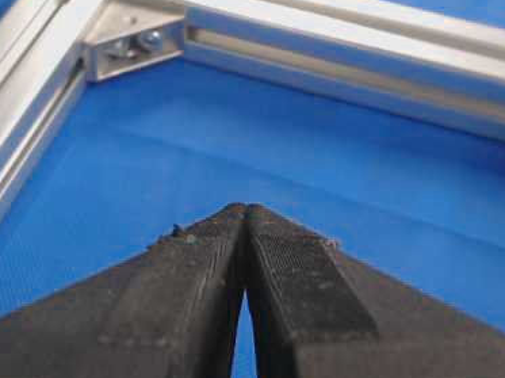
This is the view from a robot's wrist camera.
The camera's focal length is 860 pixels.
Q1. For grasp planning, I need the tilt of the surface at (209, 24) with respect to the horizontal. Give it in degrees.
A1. 70°

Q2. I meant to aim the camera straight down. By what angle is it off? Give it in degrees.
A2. 42°

